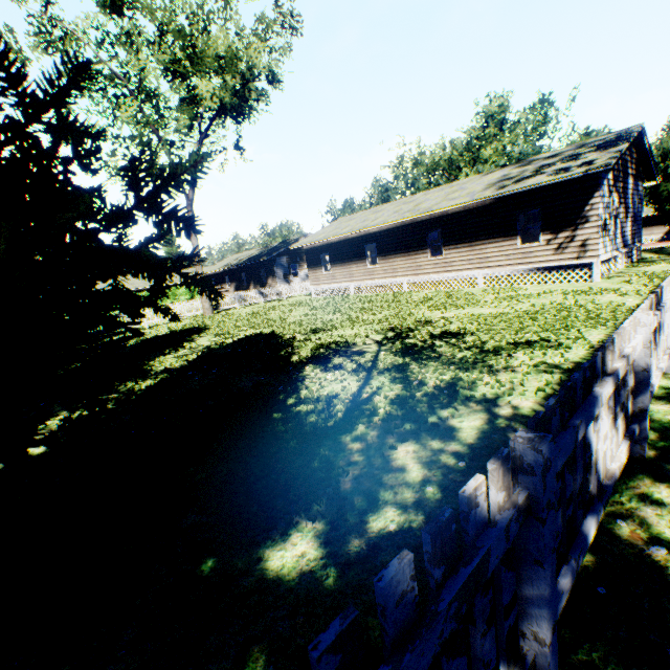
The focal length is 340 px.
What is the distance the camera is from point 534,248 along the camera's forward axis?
1565 cm

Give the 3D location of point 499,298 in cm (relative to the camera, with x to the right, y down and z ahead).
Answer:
(668, -146, 1357)

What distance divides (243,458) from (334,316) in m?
12.1

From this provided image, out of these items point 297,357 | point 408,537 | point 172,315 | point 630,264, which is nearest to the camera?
point 172,315

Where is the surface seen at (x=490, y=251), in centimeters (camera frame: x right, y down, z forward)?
(797, -427, 1717)

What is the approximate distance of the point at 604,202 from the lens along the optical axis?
46.4 ft

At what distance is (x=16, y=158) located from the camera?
2496mm

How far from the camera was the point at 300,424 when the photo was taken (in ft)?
15.9

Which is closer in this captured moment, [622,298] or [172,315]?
[172,315]

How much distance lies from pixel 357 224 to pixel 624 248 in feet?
50.2

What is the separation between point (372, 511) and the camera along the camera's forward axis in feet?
10.0

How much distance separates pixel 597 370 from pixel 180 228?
2.58 meters

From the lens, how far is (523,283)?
17.3 meters

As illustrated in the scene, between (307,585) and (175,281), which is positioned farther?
(175,281)

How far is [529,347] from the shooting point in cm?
709

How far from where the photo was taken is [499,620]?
4.44ft

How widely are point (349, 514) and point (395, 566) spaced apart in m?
2.43

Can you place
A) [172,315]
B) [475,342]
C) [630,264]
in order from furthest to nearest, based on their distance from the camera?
[630,264]
[475,342]
[172,315]

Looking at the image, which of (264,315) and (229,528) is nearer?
(229,528)

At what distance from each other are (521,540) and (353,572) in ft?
5.06

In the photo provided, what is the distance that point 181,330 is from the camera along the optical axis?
64.4ft

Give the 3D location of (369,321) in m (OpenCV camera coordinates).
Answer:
(1.31, -0.50, 12.88)

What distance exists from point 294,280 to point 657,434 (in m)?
36.1
